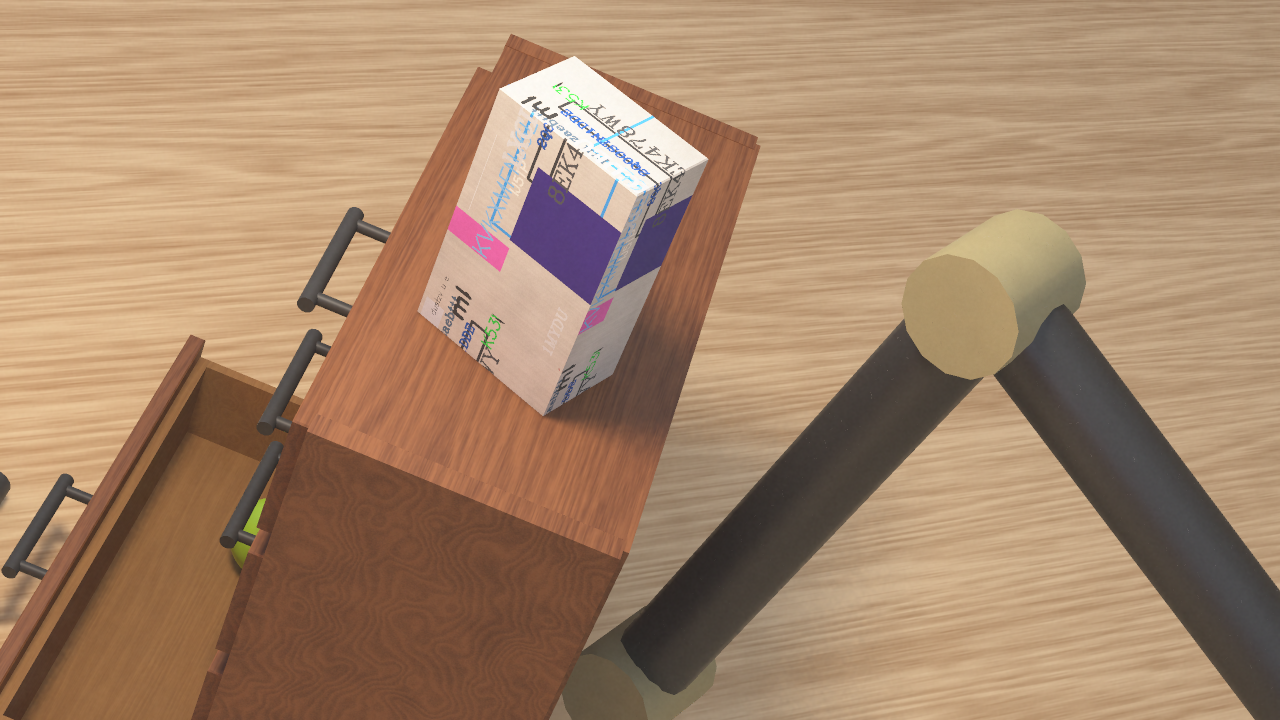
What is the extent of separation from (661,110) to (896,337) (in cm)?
31.6

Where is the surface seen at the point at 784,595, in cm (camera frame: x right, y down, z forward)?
(11.7, 19.1, 199.3)

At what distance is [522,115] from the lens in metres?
1.303

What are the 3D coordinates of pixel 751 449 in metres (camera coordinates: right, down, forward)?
(0.096, 0.077, 2.114)

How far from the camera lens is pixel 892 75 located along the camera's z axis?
265.2 centimetres

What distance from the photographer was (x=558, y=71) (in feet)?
4.379

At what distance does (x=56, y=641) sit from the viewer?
164.4cm

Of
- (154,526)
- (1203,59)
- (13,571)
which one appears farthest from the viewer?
(1203,59)

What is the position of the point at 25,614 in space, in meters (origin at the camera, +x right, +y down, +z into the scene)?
(-0.396, 0.164, 1.585)

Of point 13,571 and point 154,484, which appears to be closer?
point 13,571

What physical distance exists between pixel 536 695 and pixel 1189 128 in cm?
161.9

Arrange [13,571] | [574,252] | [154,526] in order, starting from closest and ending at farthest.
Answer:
[574,252] → [13,571] → [154,526]

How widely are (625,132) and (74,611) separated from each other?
0.595 meters

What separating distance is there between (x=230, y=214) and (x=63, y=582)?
55.9cm

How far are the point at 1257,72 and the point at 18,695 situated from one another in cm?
186.1

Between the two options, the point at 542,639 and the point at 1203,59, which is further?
the point at 1203,59

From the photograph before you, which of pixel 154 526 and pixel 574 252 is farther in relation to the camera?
pixel 154 526

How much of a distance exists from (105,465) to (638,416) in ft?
1.971

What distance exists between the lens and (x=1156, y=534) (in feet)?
4.481

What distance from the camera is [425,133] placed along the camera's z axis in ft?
7.520

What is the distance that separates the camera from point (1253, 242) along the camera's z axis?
2.647 m

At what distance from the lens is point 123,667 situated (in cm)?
169.0

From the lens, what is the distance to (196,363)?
6.014 ft
